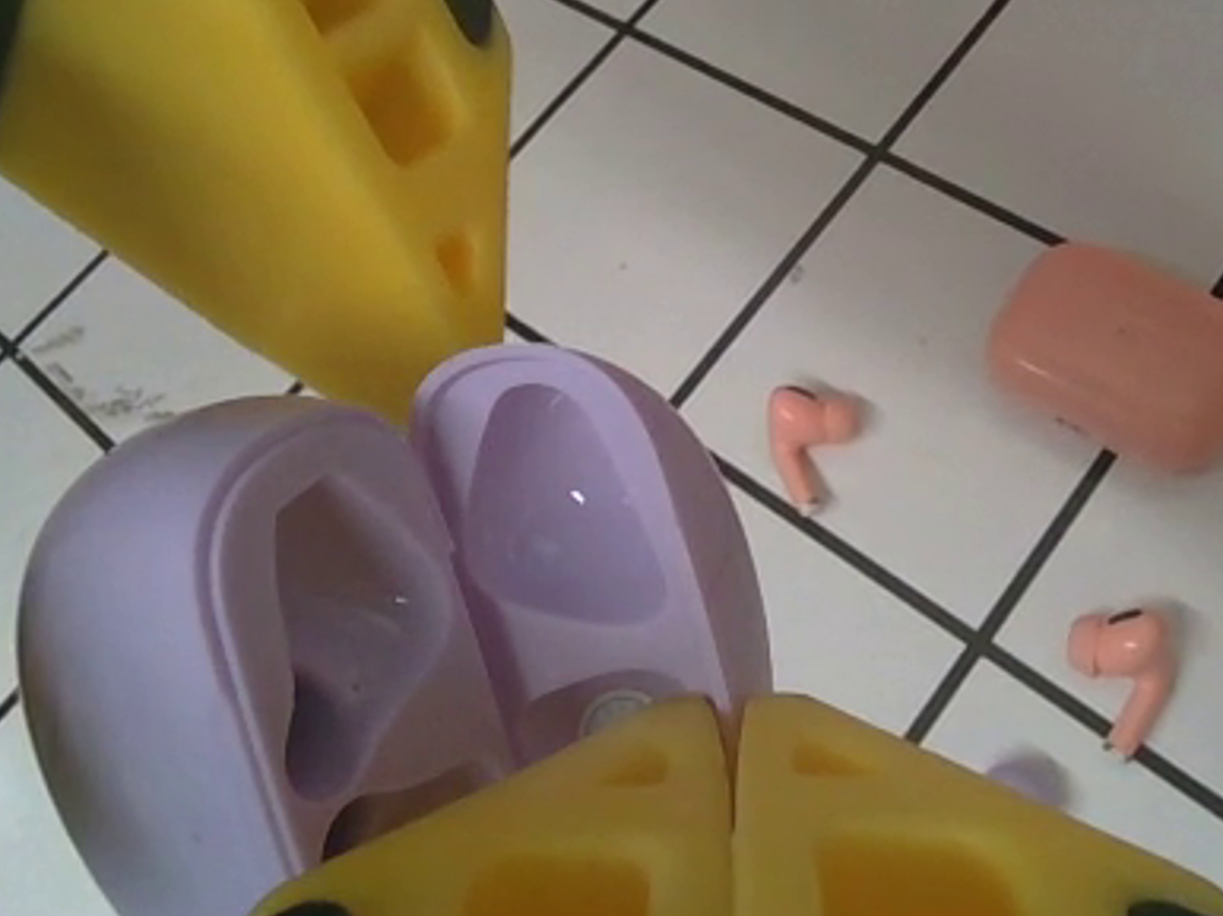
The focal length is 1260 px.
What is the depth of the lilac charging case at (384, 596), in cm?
8.7
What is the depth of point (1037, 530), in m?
0.294
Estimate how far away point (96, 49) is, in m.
0.113
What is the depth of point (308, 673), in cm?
8.2
